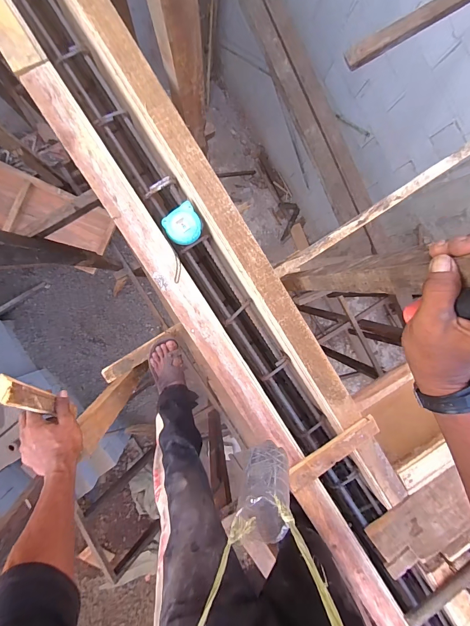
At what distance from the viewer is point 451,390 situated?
0.282 m

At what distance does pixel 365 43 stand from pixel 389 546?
152.8 centimetres

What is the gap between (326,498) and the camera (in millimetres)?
721

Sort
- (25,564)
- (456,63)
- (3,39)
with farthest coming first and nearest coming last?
(456,63), (3,39), (25,564)

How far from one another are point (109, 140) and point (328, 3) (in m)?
2.049

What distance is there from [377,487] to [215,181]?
0.780m

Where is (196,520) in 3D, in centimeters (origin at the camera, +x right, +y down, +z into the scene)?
(-7.2, 38.4, 58.9)

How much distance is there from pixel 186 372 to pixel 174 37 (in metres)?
1.923

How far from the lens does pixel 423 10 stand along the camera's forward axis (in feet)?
3.621

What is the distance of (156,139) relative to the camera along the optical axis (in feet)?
2.167

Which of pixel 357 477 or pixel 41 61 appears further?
pixel 357 477

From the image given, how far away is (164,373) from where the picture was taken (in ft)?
3.197

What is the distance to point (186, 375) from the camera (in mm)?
2229

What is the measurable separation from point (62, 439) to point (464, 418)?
1.793ft

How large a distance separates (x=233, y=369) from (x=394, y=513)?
1.717 feet

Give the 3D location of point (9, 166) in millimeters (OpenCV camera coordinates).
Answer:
(-1224, -795, 1727)

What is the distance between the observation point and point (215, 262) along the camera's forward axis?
721 mm

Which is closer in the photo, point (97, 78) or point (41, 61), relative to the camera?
point (41, 61)

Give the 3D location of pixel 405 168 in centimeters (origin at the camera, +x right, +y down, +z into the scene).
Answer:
(111.1, -94.3, 207.2)

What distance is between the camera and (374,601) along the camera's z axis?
29.26 inches

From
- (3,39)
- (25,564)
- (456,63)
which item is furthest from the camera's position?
(456,63)

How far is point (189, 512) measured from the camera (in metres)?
0.600
